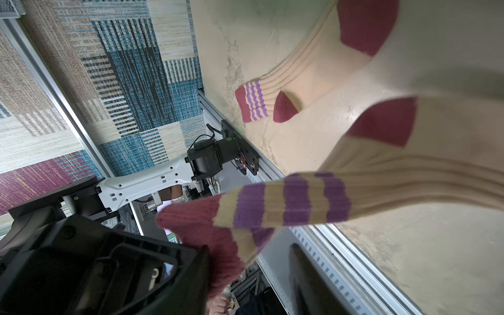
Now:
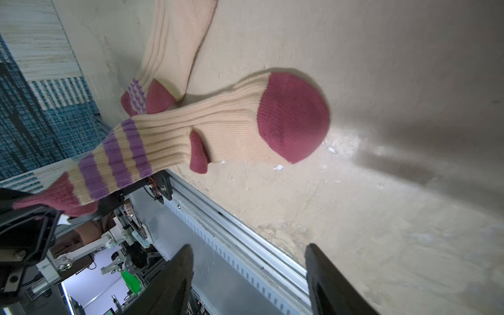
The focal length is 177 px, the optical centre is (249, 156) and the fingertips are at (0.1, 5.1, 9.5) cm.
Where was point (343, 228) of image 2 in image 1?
[436, 257]
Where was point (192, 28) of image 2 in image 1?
[339, 72]
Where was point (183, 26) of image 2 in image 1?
[329, 67]
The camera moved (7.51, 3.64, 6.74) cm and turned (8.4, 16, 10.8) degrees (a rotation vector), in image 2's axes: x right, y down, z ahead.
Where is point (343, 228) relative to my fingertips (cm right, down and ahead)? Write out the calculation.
In image 1: (436, 257)
Lens distortion: small
Corrected for the turn = (436, 257) rotated by (-8.4, -16, -10.8) degrees = (376, 238)
Shift in x = 376 - 343 = 33 px
Pixels from centre = 376 - 249 = 127 px
Depth = (focal length · move right - pixels from centre · move ahead) / shift = (177 · 7.51 - 127 · 6.74) / 33 = (1329.27 - 855.98) / 33 = 473.29 / 33 = 14.3 cm
Right of the camera ≈ 7.6 cm
Down from the camera ≈ 5.5 cm
Offset = (right, down, depth) - fingertips = (7.6, 5.5, 14.3) - (0.1, 5.1, 9.5) = (7.5, 0.4, 4.8) cm
Between the fingers? no
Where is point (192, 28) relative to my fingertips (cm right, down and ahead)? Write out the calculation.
In image 1: (339, 72)
Lens distortion: small
Corrected for the turn = (339, 72) rotated by (-8.4, -16, -10.8) degrees = (268, 98)
Shift in x = 268 - 192 = 76 px
Pixels from centre = 268 - 249 = 19 px
Depth = (focal length · move right - pixels from centre · move ahead) / shift = (177 · 7.51 - 19 · 6.74) / 76 = (1329.27 - 128.06) / 76 = 1201.21 / 76 = 15.8 cm
Right of the camera ≈ -5.1 cm
Down from the camera ≈ -10.6 cm
Offset = (right, down, depth) - fingertips = (-5.1, -10.6, 15.8) - (0.1, 5.1, 9.5) = (-5.2, -15.7, 6.3) cm
Between the fingers? no
